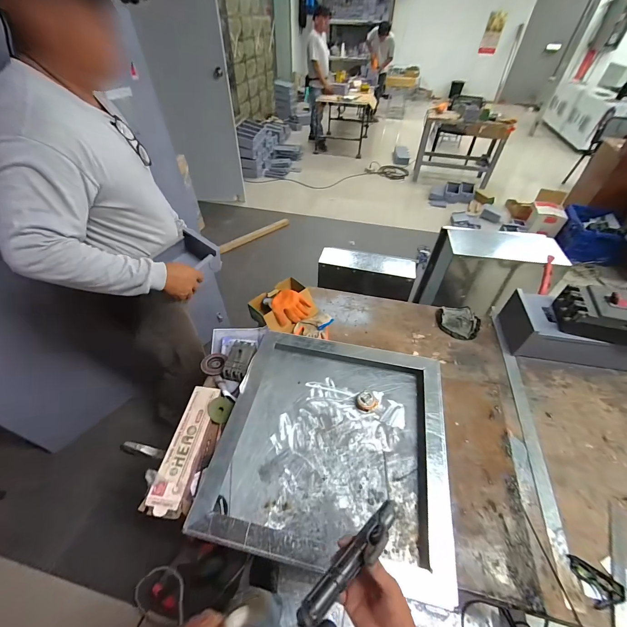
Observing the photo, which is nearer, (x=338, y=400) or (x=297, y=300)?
(x=338, y=400)

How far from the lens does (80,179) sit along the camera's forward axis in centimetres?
63.8

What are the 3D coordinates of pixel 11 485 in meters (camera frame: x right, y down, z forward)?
(-1.420, 0.808, 1.352)

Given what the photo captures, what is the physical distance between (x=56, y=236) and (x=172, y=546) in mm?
1375

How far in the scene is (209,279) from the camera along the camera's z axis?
1840 mm

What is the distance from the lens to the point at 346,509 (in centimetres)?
73.4

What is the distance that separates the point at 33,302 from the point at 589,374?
264.6cm

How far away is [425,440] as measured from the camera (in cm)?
80.1

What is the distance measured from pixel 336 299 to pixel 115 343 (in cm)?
163.9

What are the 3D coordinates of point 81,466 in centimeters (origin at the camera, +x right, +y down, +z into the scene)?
(-120.4, 79.5, 149.1)

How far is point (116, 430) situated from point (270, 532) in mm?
1390

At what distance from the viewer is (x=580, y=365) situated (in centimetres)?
101.3

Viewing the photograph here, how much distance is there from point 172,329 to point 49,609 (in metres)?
1.807

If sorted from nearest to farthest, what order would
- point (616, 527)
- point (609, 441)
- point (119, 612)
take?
point (616, 527)
point (609, 441)
point (119, 612)

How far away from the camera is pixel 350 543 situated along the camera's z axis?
44.5 cm

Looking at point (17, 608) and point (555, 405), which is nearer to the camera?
point (555, 405)

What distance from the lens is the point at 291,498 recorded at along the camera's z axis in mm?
754

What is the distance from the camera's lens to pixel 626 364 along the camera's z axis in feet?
3.187

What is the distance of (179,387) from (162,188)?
88.0cm

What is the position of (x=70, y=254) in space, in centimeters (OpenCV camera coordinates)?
(-54.6, -13.2, 64.6)

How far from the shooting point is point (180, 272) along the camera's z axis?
78.5cm

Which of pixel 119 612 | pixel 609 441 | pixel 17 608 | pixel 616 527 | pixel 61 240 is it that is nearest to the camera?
pixel 61 240
